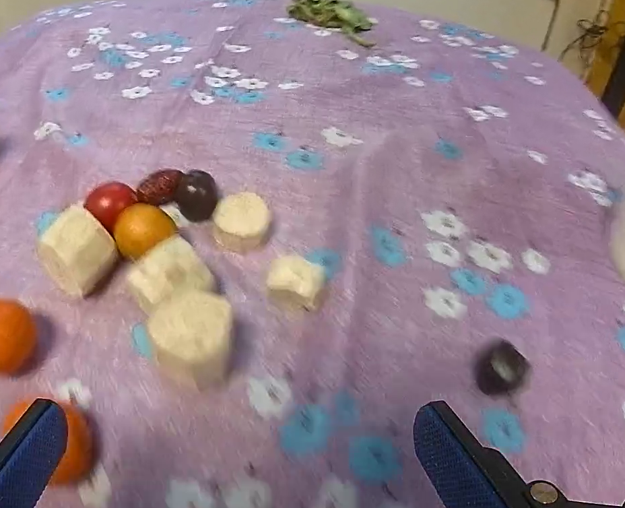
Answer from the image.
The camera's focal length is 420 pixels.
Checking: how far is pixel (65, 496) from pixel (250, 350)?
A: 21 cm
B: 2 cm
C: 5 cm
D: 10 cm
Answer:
D
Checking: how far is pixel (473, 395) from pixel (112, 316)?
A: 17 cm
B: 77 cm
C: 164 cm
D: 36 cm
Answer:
A
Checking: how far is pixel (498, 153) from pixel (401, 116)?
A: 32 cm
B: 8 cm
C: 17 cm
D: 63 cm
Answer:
B
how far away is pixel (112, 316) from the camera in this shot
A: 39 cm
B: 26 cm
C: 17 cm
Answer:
C
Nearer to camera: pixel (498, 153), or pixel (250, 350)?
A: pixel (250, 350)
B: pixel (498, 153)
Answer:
A
